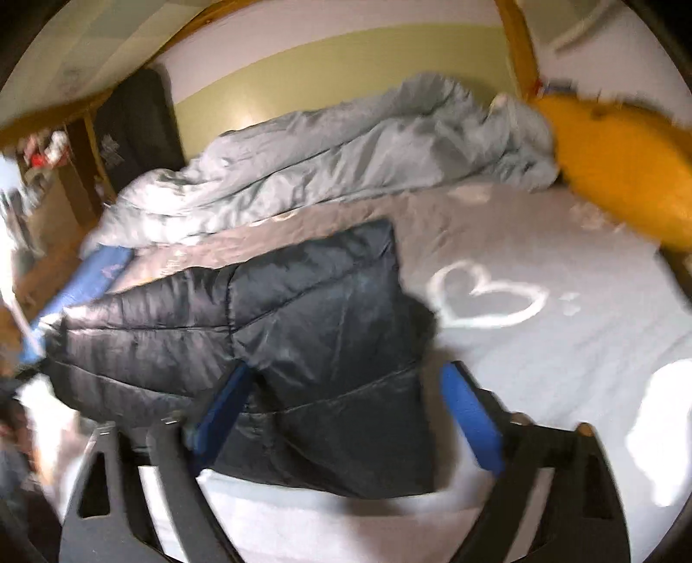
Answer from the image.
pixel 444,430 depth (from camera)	16.6 cm.
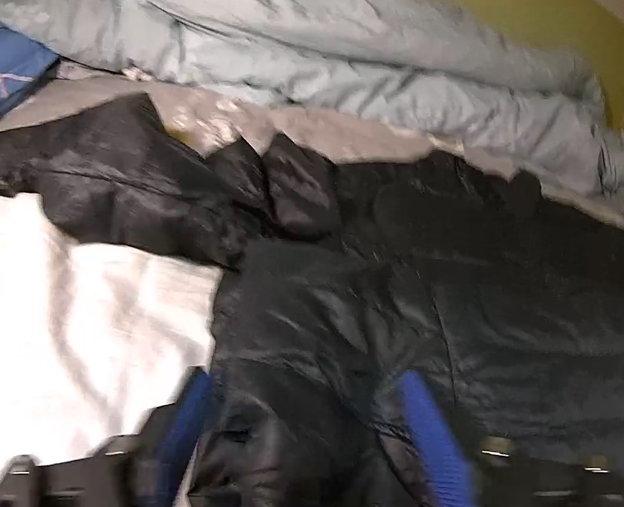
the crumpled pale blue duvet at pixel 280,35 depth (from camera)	48.8 cm.
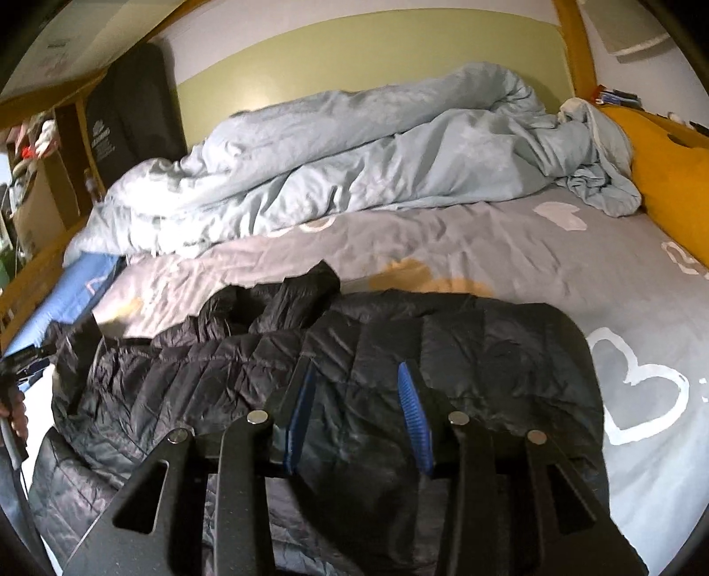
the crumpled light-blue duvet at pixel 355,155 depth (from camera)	45.8 cm.
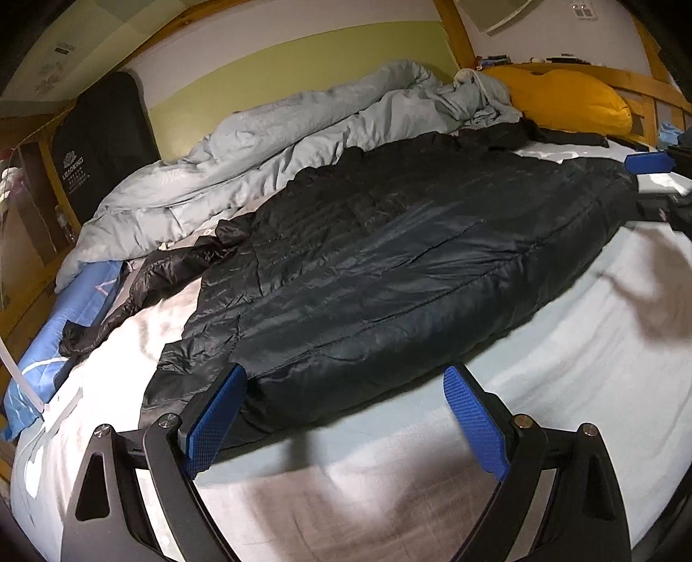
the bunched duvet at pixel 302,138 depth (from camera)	62.5 cm.
